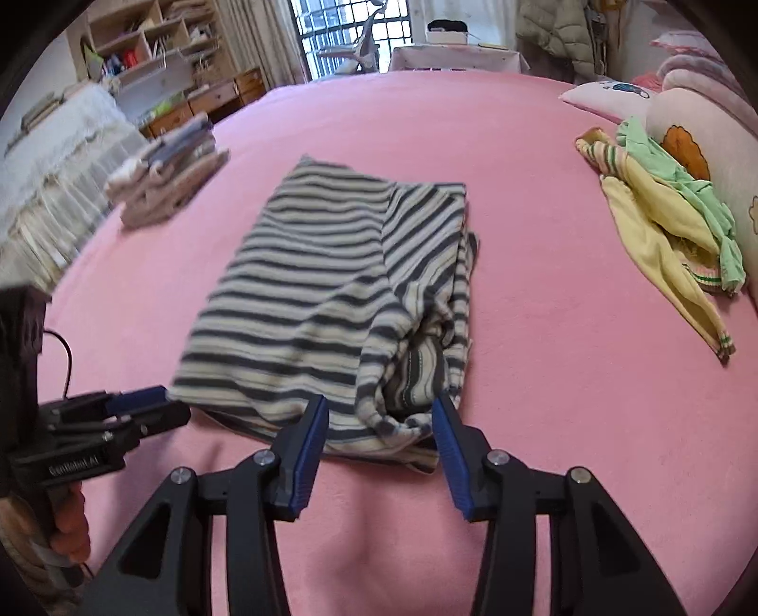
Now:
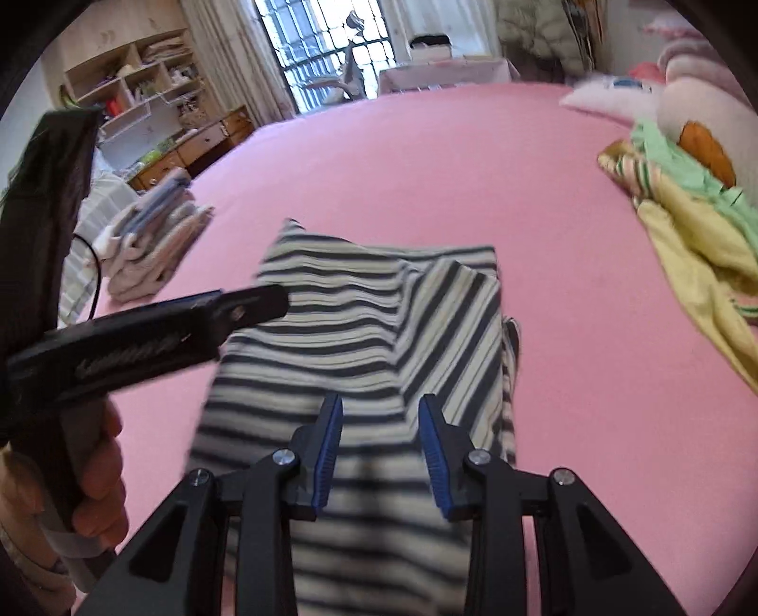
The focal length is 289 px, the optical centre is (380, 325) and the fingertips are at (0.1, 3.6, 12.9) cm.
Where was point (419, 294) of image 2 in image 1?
[403, 203]
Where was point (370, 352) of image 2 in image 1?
[362, 235]
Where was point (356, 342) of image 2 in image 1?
[352, 230]
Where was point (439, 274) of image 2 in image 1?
[421, 193]
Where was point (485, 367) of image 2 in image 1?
[448, 251]
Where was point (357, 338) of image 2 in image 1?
[353, 228]
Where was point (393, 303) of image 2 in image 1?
[383, 208]
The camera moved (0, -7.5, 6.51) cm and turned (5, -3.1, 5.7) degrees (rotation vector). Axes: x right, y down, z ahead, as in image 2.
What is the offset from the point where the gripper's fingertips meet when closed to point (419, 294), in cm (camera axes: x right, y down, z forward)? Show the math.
In image 1: (403, 203)
Lens distortion: too large to triangulate
Depth ~ 21.3 cm
Right of the camera = (x - centre x) * depth / focal length = (419 - 380) * 21.3 / 289 = 2.9 cm
Down from the camera = (y - centre y) * depth / focal length = (294 - 325) * 21.3 / 289 = -2.3 cm
From the fingertips = (right, down, depth) - fingertips = (2.9, -2.3, 21.3) - (0.1, 3.6, 12.9) = (2.8, -5.9, 8.4) cm
Between the fingers? no
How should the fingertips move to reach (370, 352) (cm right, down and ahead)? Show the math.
In image 1: (362, 235)
Lens distortion: small
With the camera's turn undone = (362, 235) rotated by (-5, 3.1, -5.7) degrees = (370, 264)
Parallax in y = 264 - 352 = -88 px
Pixels from centre = 264 - 325 = -61 px
Depth = (focal length * move down - pixels from centre * move ahead) / parallax = (289 * (-7.5) - (-61) * 6.51) / (-88) = (-2167.5 - (-397.11)) / (-88) = -1770.39 / (-88) = 20.1 cm
Right of the camera = (x - centre x) * depth / focal length = (370 - 380) * 20.1 / 289 = -0.7 cm
Down from the camera = (y - centre y) * depth / focal length = (352 - 325) * 20.1 / 289 = 1.9 cm
From the fingertips = (right, down, depth) - fingertips = (-0.7, 1.9, 20.1) - (0.1, 3.6, 12.9) = (-0.8, -1.7, 7.2) cm
Between the fingers? no
